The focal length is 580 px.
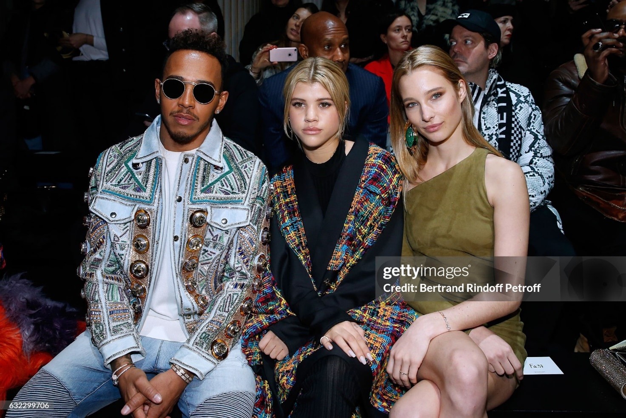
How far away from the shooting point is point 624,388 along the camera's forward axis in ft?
8.30

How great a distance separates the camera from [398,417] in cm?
220

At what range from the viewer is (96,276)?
246cm

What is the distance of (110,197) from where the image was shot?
8.23 feet

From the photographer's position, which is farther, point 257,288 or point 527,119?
point 527,119

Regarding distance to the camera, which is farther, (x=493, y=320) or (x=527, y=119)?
(x=527, y=119)

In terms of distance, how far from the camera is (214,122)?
2.72 m

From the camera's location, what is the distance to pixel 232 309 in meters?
2.44

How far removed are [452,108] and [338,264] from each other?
0.85 m

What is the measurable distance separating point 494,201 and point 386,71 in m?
2.39

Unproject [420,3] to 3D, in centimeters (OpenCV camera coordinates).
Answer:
(90, -173, 488)

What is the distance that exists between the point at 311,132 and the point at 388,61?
7.31 ft

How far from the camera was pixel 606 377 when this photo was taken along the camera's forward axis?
2.64 m

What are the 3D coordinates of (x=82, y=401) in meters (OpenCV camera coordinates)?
(-0.94, 0.78, 2.35)

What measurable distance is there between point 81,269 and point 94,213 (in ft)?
0.86

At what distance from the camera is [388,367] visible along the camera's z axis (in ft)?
7.79

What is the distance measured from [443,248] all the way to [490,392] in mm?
622

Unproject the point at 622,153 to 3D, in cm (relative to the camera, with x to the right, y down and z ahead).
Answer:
(180, -32, 337)

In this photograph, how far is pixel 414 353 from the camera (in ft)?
7.51

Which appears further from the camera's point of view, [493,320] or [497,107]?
[497,107]

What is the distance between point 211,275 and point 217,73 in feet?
2.95
